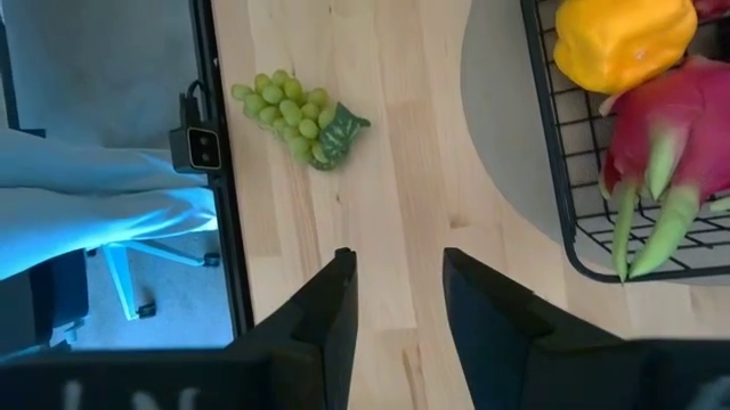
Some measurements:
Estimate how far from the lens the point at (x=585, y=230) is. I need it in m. 0.326 m, roughly.
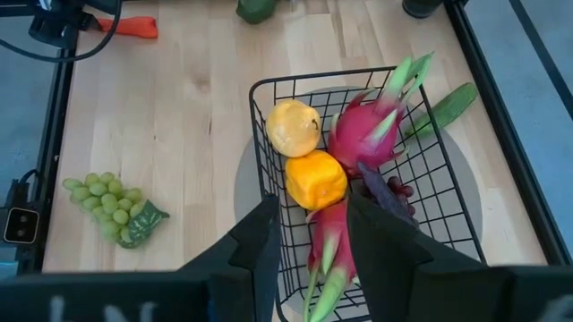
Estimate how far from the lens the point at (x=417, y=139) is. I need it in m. 0.464 m, roughly.
